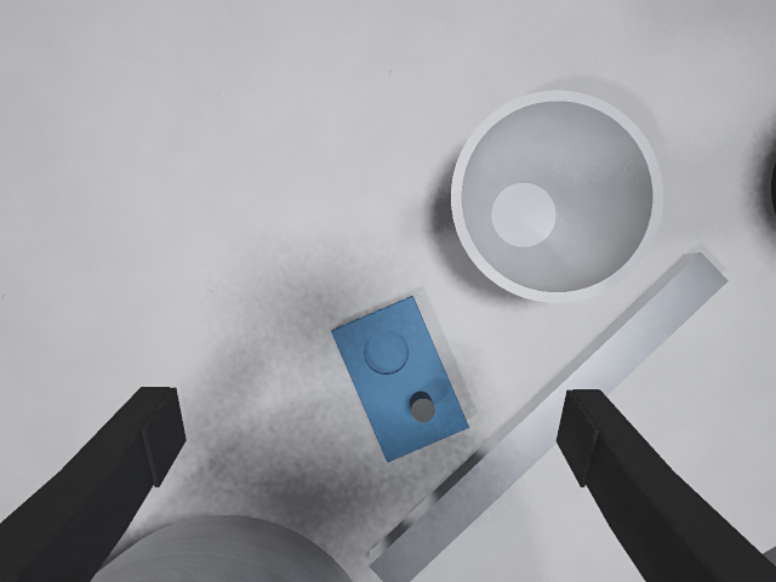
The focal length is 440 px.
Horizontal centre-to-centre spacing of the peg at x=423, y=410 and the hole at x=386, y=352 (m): 0.033m
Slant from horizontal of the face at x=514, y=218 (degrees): 0°
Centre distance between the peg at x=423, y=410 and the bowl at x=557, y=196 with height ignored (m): 0.118m
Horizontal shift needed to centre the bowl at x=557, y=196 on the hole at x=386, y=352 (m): 0.108m
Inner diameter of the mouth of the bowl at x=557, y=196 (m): 0.086m
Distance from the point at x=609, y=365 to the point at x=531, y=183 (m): 0.108m
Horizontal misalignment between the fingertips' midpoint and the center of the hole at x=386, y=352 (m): 0.003m
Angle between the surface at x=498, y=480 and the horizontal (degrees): 0°
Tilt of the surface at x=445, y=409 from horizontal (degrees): 0°
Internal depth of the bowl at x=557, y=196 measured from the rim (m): 0.049m
